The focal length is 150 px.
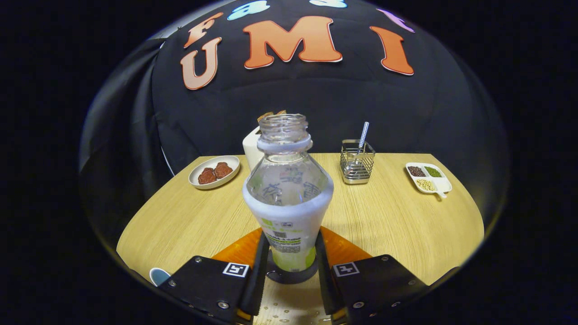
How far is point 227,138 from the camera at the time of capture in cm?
63.3

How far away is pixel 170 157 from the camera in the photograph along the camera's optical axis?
0.788m

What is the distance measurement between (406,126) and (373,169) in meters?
0.257

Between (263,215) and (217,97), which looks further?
(217,97)

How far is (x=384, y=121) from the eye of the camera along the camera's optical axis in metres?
0.437

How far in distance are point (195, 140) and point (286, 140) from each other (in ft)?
2.751

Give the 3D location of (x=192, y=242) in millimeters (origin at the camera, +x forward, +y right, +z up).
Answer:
(215, -208, -175)

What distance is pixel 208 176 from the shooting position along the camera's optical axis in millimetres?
433

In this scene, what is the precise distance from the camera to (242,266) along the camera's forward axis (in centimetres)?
6.7

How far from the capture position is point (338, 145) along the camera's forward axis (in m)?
0.529

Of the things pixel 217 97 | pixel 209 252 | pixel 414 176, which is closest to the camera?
pixel 209 252

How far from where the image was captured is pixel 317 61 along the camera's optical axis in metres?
0.362

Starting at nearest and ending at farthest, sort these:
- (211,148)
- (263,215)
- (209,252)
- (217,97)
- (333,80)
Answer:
1. (263,215)
2. (209,252)
3. (333,80)
4. (217,97)
5. (211,148)

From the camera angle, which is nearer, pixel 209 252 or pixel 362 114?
pixel 209 252

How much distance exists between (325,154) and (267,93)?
0.347m

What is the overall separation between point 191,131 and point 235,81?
42.8 cm

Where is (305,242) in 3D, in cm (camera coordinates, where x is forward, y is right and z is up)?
(10.2, 1.0, -6.6)

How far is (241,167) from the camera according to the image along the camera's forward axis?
0.529m

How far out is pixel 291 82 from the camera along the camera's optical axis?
0.430 meters

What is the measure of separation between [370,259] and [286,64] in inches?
22.84

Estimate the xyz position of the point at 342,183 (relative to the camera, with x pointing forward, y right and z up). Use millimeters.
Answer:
(373, 129, -47)

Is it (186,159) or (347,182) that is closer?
(347,182)

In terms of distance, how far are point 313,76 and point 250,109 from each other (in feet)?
0.914
